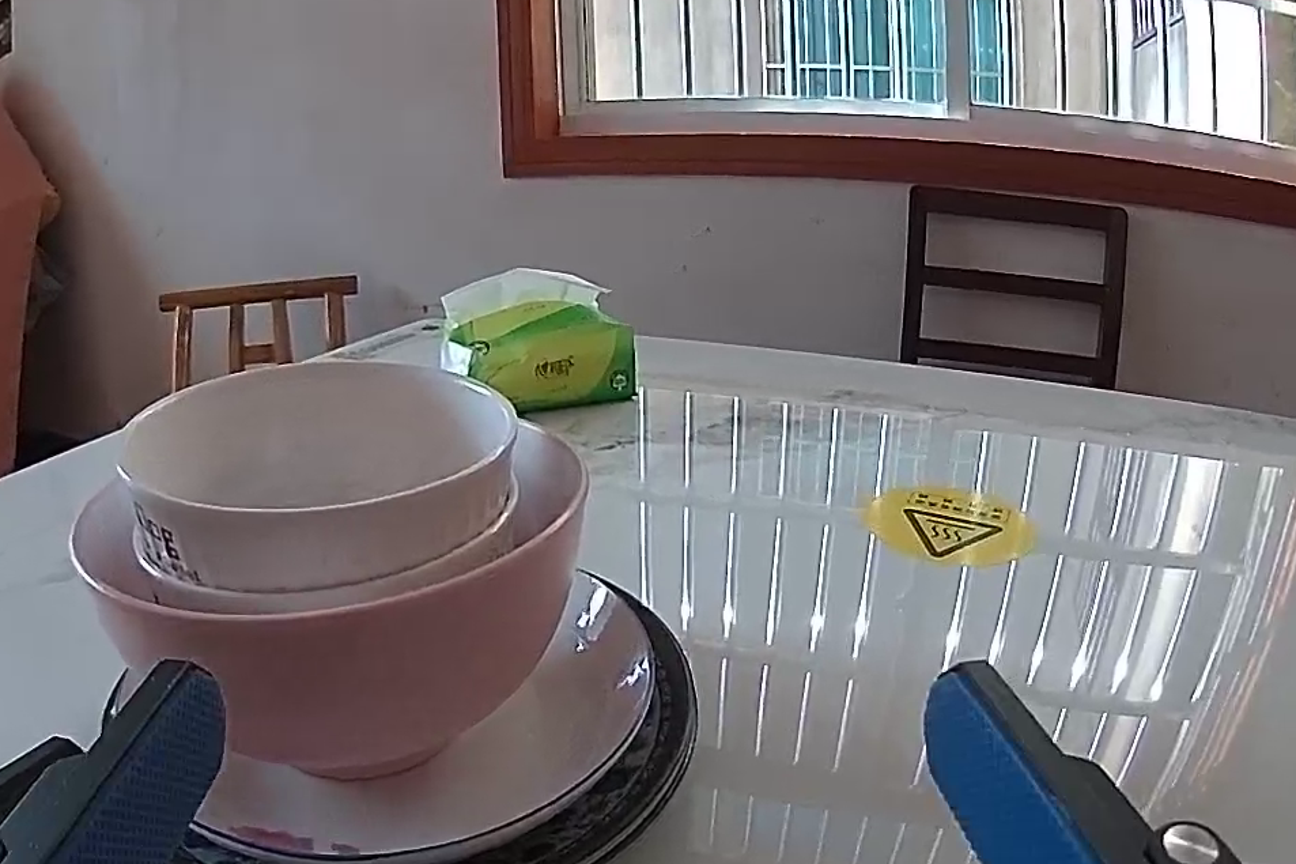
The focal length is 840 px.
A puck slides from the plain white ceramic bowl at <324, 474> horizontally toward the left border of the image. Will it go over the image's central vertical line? no
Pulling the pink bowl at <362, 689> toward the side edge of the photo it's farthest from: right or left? right
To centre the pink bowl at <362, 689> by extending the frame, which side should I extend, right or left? left
